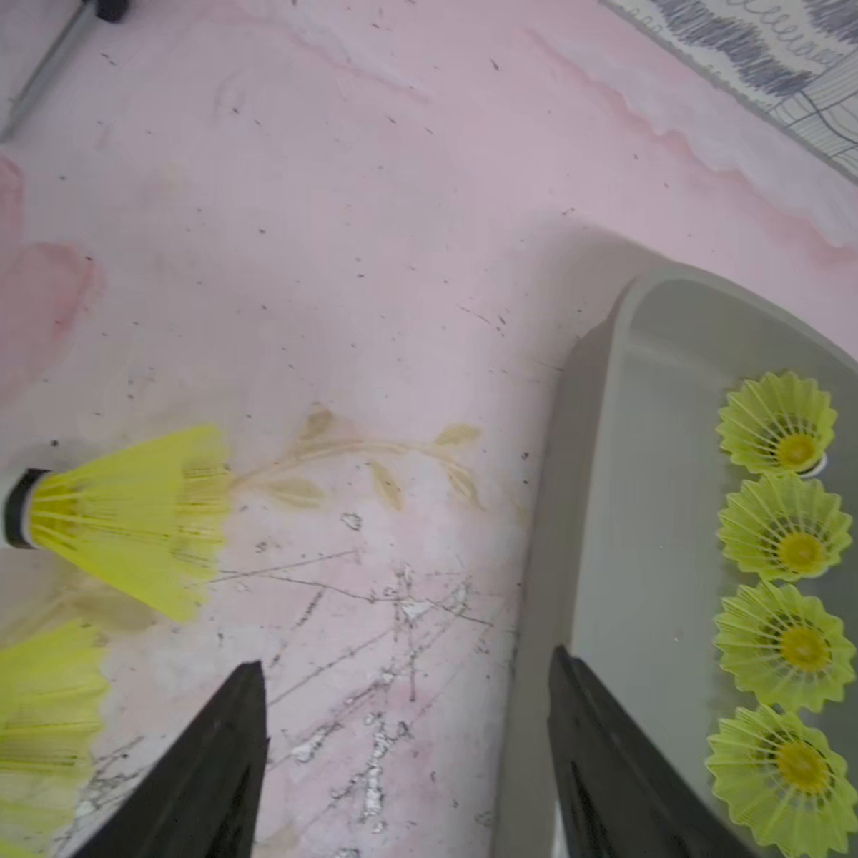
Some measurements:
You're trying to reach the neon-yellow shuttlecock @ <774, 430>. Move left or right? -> Measured against the claw, the neon-yellow shuttlecock @ <774, 430> lies right.
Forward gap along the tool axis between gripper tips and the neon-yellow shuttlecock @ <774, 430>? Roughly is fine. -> The neon-yellow shuttlecock @ <774, 430> lies ahead of the gripper tips, along the gripper axis, by 21 cm.
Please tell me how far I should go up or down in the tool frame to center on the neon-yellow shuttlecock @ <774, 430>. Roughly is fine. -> The up/down move of the end effector in its own frame that lines it up with the neon-yellow shuttlecock @ <774, 430> is 6 cm down.
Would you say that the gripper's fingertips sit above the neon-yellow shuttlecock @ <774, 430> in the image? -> No.
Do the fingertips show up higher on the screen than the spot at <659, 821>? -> Yes.
